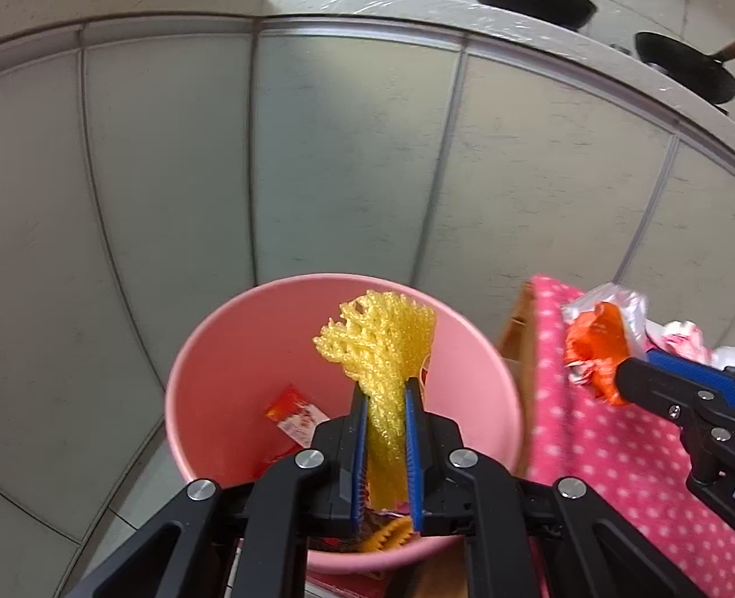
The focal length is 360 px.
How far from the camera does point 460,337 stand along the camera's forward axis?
262 millimetres

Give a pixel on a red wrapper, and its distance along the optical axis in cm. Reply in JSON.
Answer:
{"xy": [296, 416], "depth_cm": 31.1}

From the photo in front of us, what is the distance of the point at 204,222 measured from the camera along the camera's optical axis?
58.4cm

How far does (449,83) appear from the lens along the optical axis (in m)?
0.472

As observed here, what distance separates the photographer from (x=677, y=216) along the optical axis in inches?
17.56

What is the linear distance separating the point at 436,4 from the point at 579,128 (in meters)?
0.296

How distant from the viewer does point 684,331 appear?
0.235 metres

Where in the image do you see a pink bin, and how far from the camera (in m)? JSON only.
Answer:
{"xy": [213, 370], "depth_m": 0.232}

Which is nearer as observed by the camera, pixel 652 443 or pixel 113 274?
pixel 652 443

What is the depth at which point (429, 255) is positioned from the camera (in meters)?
0.662

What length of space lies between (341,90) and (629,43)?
923 mm

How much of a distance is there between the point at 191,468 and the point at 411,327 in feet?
0.429

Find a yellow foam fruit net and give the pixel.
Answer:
[380, 347]

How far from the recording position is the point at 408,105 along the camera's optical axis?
513 mm

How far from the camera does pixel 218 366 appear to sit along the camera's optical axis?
0.784 ft

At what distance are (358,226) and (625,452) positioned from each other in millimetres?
583

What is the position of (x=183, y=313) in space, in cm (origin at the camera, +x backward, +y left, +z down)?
(-59.6, 34.1, 2.6)

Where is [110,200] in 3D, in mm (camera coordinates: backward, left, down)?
(-360, 336, -126)

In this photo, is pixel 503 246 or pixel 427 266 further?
pixel 427 266

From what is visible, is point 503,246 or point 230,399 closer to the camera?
point 230,399
